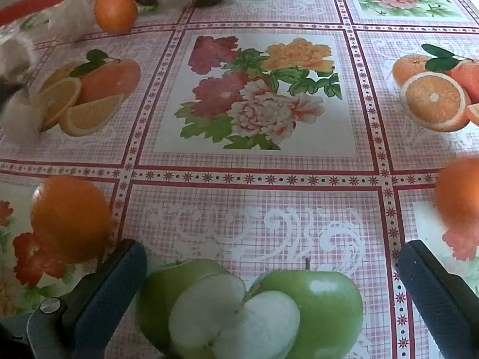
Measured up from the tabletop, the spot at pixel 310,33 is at 0 in.
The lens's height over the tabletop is 4 in.
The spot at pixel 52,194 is 1 in above the tabletop.
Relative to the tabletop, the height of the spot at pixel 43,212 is 1 in.
